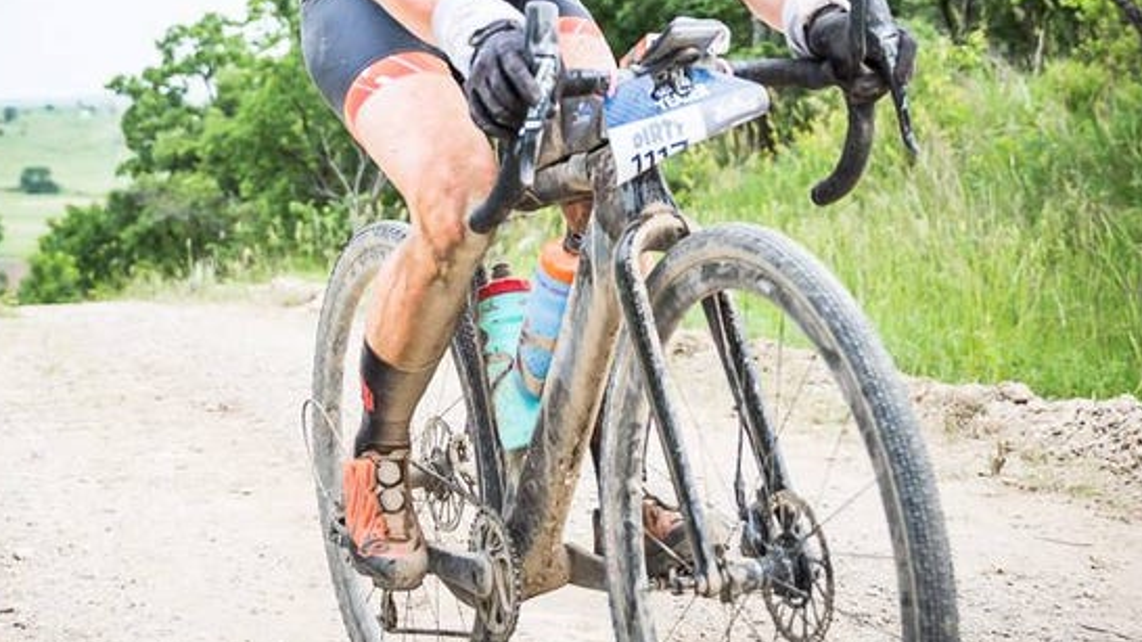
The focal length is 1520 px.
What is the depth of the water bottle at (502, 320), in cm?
372.9
